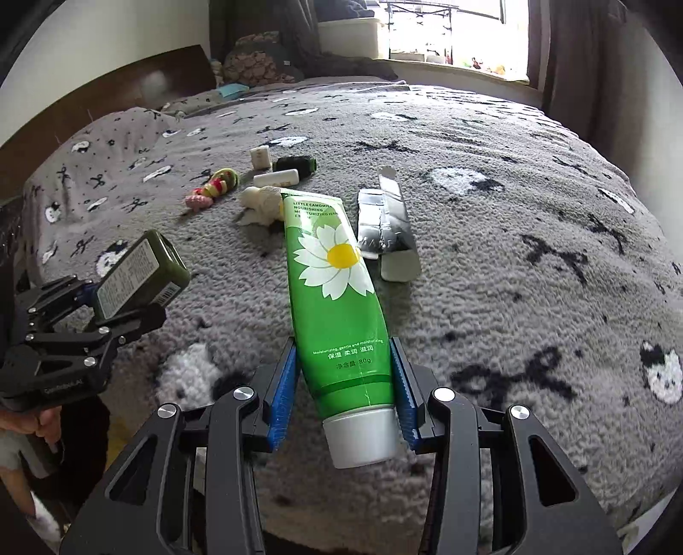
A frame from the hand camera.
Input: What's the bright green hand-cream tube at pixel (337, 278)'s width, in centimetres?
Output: 4.1
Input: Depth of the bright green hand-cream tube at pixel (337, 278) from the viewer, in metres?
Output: 0.131
